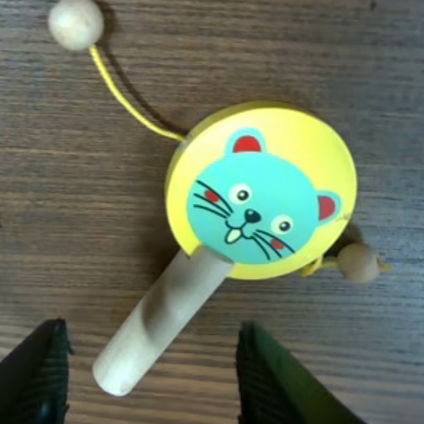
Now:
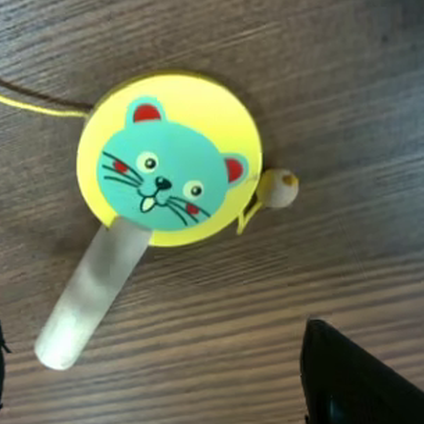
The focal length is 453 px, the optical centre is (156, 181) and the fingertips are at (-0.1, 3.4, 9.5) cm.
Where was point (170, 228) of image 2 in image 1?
[252, 261]
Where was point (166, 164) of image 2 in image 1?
[258, 198]
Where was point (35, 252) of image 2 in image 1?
[90, 245]
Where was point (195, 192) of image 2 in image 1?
[283, 227]
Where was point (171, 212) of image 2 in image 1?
[256, 245]
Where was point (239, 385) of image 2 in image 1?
out of view
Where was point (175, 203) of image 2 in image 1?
[261, 237]
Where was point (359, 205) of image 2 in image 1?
[407, 300]
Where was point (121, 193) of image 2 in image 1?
[208, 223]
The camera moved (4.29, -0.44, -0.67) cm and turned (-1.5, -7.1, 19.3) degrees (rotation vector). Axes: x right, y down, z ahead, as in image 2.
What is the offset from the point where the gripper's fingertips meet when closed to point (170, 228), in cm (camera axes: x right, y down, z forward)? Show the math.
Match in image 1: (252, 261)
Lens distortion: small
Corrected for the turn = (252, 261) rotated by (1.5, 7.1, -19.3) degrees = (331, 205)
Disparity in x = 331 - 170 = 161 px
Pixels from centre = 331 - 156 = 175 px
Depth = (focal length * move right - pixels from centre * move ahead) / disparity = (453 * 4.29 - 175 * (-0.67)) / 161 = (1943.37 - (-117.25)) / 161 = 2060.62 / 161 = 12.8 cm
Right of the camera = (x - centre x) * depth / focal length = (170 - 156) * 12.8 / 453 = 0.4 cm
Down from the camera = (y - centre y) * depth / focal length = (228 - 181) * 12.8 / 453 = 1.3 cm
Offset = (right, down, depth) - fingertips = (0.4, 1.3, 12.8) - (-0.1, 3.4, 9.5) = (0.5, -2.1, 3.3) cm
Would the fingertips close on that exact spot? no
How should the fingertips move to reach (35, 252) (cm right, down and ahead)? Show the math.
Match in image 1: (90, 245)
Lens distortion: small
Corrected for the turn = (90, 245) rotated by (1.5, 7.1, -19.3) degrees = (168, 241)
Disparity in x = 168 - 35 = 133 px
Pixels from centre = 168 - 156 = 12 px
Depth = (focal length * move right - pixels from centre * move ahead) / disparity = (453 * 4.29 - 12 * (-0.67)) / 133 = (1943.37 - (-8.04)) / 133 = 1951.41 / 133 = 14.7 cm
Right of the camera = (x - centre x) * depth / focal length = (35 - 156) * 14.7 / 453 = -3.9 cm
Down from the camera = (y - centre y) * depth / focal length = (252 - 181) * 14.7 / 453 = 2.3 cm
Offset = (right, down, depth) - fingertips = (-3.9, 2.3, 14.7) - (-0.1, 3.4, 9.5) = (-3.8, -1.1, 5.2) cm
Would the fingertips close on that exact spot? no
